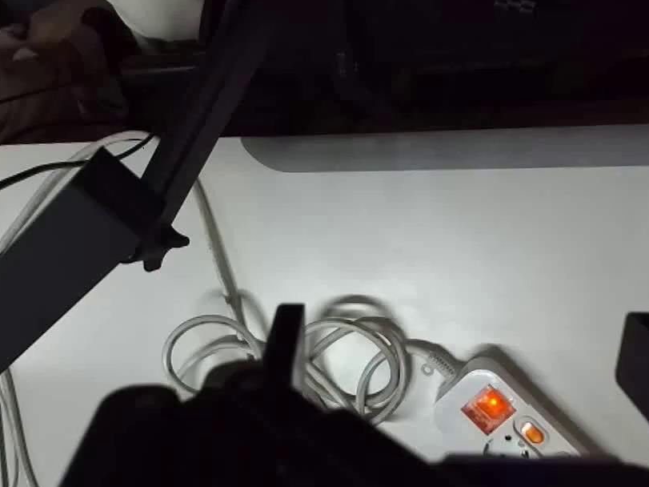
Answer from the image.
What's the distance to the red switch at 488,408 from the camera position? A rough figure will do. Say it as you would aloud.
Fifty centimetres
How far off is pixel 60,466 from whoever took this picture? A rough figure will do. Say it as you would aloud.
Sixty-eight centimetres
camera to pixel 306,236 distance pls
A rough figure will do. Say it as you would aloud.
Fifty-seven centimetres
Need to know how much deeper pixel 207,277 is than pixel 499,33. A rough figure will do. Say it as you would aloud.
Eight centimetres
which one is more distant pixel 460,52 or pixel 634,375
Pixel 460,52
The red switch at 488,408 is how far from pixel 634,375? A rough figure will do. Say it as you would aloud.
Thirty-seven centimetres
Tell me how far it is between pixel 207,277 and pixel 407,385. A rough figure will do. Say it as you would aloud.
Twenty-three centimetres
